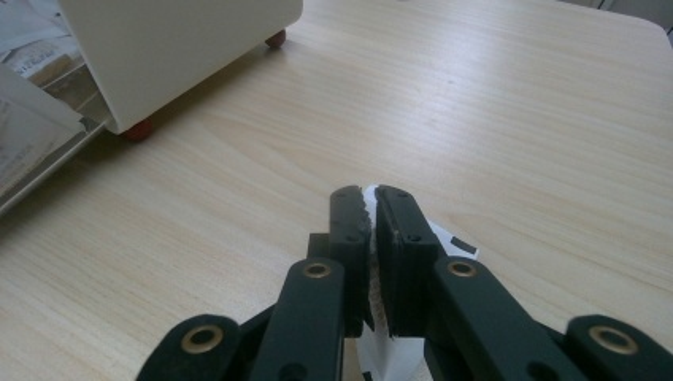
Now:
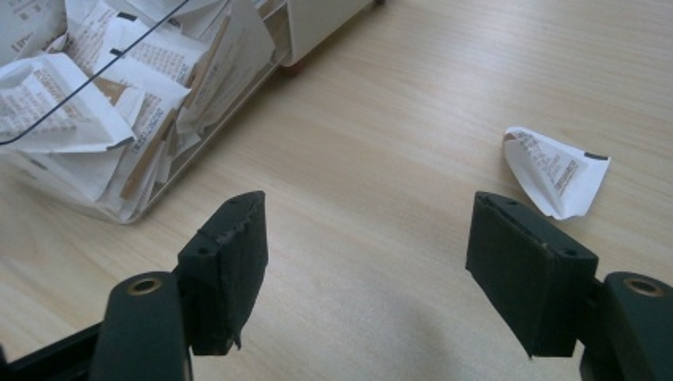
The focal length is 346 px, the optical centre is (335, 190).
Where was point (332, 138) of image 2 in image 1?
[160, 231]
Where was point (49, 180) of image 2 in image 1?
out of view
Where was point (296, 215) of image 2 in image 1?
[67, 357]
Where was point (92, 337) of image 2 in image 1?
on the gripper
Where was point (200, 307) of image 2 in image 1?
out of view
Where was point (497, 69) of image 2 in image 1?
[389, 132]
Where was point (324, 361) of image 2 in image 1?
out of view
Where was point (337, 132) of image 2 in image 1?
[169, 221]
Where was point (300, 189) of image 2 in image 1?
[90, 313]
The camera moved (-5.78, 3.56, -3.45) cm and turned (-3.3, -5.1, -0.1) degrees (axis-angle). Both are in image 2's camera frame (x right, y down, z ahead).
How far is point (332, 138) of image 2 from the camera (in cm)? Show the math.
Same point in image 1: (160, 231)
Lens distortion: small
Without the rotation = (160, 231) rotated by (3.3, 5.1, 0.1) degrees = (198, 209)
Disparity in x = 198 − 332 = -134 px
Pixels from centre = 198 − 335 = -137 px
Depth = (focal length × move right − pixels from centre × move ahead) ÷ disparity = (346 × (-5.78) − (-137) × (-3.45)) ÷ (-134) = (-1999.88 − 472.65) ÷ (-134) = -2472.53 ÷ (-134) = 18.5 cm
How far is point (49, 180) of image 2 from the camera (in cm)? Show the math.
Same point in image 1: out of view, so can't triangulate
Depth by eye ≈ 13.1 cm
